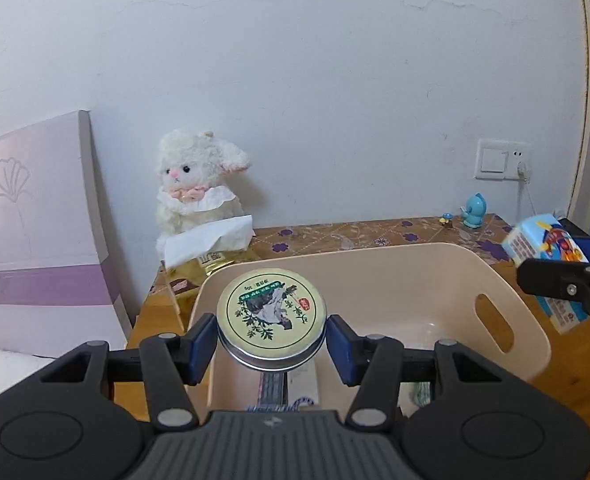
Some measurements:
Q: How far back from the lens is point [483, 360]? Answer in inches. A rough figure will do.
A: 3 in
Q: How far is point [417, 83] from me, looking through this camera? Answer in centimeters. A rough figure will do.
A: 55 cm
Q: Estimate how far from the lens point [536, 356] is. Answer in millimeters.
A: 216 mm
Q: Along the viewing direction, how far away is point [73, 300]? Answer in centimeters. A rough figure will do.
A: 57 cm
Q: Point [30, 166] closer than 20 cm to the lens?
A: no
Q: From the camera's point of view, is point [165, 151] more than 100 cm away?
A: no
